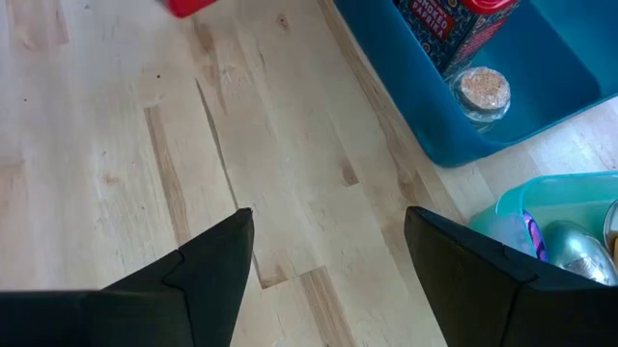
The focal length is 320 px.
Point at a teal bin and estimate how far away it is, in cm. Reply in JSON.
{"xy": [574, 198], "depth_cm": 21.2}
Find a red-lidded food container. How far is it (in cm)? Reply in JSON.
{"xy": [454, 24], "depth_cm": 20.1}
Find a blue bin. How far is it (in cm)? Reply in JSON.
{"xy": [552, 48], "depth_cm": 26.8}
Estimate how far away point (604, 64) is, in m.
0.255
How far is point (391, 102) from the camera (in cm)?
24.8
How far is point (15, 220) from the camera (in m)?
0.210
